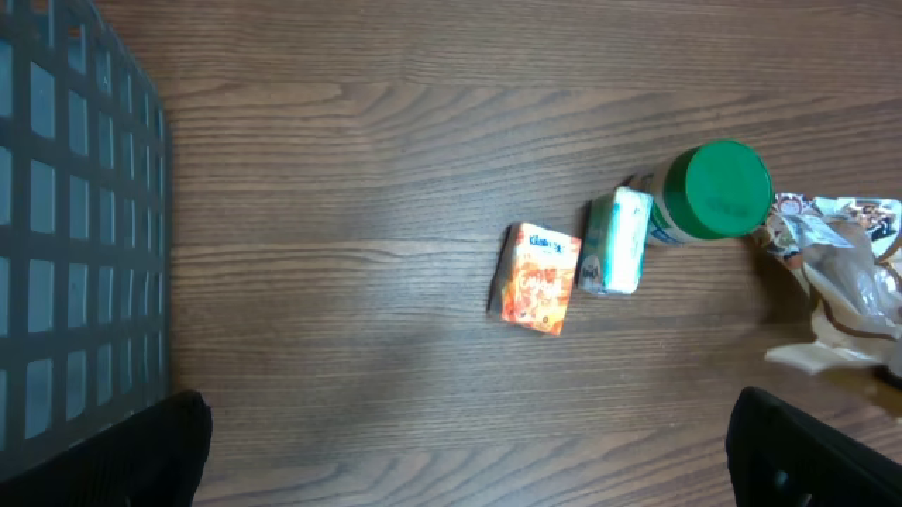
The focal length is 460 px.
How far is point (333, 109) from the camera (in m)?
0.350
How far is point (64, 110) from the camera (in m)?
0.178
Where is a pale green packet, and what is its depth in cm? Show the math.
Pixel: (612, 255)
Edges: (606, 294), (623, 188)
Apparent size = √((623 − 606)² + (294 − 188)²) = 107 px
True size ≈ 7.6 cm
Depth = focal length × true size ÷ apparent size = 460 × 7.6 ÷ 107 = 32.7 cm
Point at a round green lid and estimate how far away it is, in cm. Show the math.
Pixel: (719, 189)
Edges: (669, 208), (769, 174)
Apparent size = √((769 − 669)² + (208 − 174)²) = 106 px
True size ≈ 7.1 cm
Depth = focal length × true size ÷ apparent size = 460 × 7.1 ÷ 106 = 30.8 cm
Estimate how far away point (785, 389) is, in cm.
39.1
